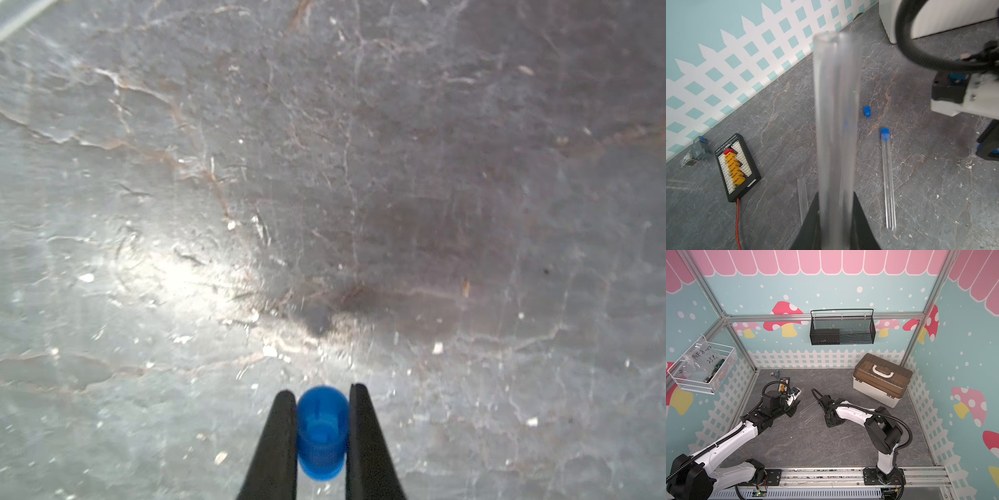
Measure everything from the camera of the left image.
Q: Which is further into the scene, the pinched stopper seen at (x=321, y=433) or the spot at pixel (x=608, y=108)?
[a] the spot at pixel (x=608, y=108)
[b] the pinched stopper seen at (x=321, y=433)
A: a
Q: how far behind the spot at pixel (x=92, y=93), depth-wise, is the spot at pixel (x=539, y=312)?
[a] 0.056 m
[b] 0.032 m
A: b
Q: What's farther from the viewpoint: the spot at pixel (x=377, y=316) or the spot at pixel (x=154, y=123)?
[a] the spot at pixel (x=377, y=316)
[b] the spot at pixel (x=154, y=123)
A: a
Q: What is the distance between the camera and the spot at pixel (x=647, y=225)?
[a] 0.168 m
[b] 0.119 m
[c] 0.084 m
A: b
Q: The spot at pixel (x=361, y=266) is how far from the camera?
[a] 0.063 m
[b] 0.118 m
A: b
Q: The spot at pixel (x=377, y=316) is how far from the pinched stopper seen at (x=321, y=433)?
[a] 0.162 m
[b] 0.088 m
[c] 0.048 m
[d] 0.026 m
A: c
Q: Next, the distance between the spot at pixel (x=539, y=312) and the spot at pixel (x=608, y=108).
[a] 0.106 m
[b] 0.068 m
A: b
